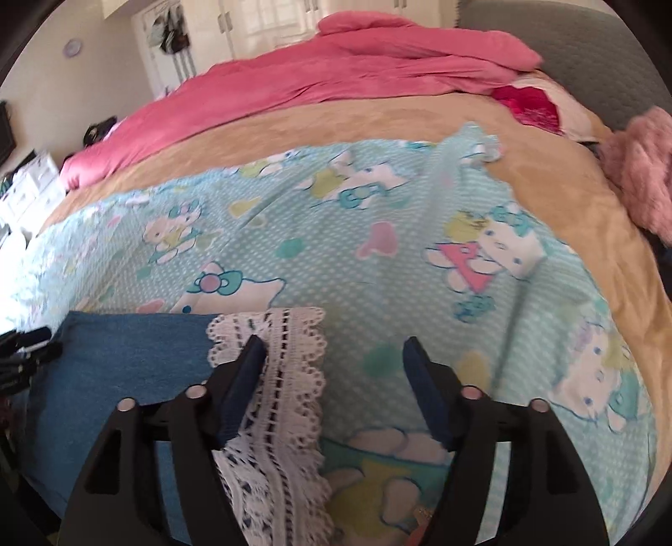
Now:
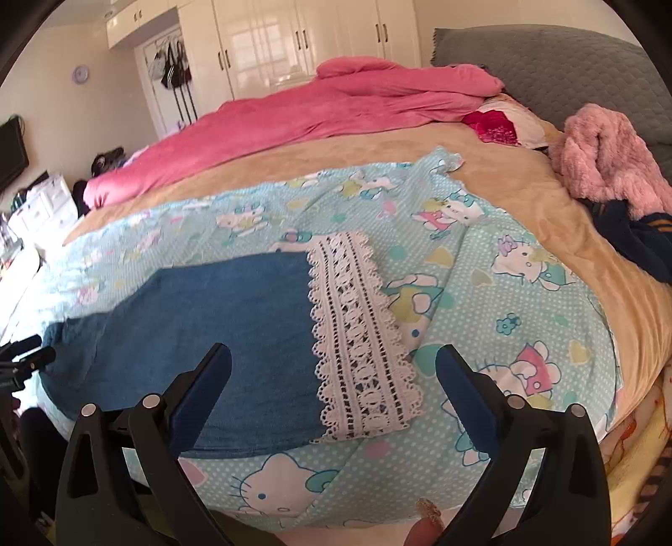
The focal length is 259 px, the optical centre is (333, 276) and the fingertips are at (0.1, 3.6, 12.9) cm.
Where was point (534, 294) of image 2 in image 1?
[594, 443]
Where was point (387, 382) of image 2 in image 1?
out of view
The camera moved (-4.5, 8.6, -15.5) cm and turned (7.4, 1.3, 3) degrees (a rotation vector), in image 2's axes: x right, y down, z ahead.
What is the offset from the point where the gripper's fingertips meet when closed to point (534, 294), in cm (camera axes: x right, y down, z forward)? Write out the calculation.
In image 1: (594, 443)
Lens distortion: too large to triangulate
Depth: about 21.0 cm
Right of the camera: about 21.2 cm
Down from the camera: about 2.0 cm
Offset = (right, down, depth) - fingertips = (21.2, 2.0, 21.0) - (0.1, 3.6, 12.9) = (21.1, -1.6, 8.1) cm
If I closed now, would that point be between the fingertips? no
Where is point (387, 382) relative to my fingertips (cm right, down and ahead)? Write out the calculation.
In image 1: out of view, so can't triangulate
Depth: about 16.4 cm
Right of the camera: about 3.7 cm
Down from the camera: about 7.3 cm
Offset = (right, down, depth) - fingertips = (3.7, 7.3, 16.4) - (0.1, 3.6, 12.9) = (3.6, 3.7, 3.5) cm
If I closed now, would that point be between the fingertips? no
